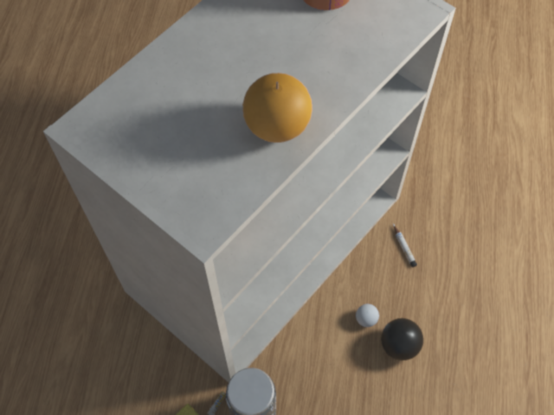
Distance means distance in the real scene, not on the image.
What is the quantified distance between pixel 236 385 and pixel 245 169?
16.11 inches

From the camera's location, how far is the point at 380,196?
1.392 m

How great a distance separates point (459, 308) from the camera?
1.299 m

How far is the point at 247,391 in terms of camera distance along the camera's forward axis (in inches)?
43.22

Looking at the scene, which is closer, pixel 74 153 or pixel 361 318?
pixel 74 153

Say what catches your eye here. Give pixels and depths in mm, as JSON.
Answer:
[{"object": "jar", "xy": [251, 393], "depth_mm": 1096}, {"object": "ball", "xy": [402, 339], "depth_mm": 1202}]

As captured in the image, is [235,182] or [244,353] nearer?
[235,182]

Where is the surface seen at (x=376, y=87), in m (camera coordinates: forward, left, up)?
(0.891, -0.121, 0.146)

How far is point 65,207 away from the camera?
55.00 inches

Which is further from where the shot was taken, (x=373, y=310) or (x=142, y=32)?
(x=142, y=32)

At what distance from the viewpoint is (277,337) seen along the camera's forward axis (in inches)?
50.22

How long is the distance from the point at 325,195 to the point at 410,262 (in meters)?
0.383

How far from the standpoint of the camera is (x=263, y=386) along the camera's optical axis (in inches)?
43.36

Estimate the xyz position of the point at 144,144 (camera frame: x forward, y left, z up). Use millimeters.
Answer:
(853, 155, 73)

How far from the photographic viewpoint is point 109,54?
1.572 m

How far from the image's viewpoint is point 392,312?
4.252 feet

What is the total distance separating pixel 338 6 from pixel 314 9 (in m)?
0.031

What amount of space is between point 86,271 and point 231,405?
412 millimetres
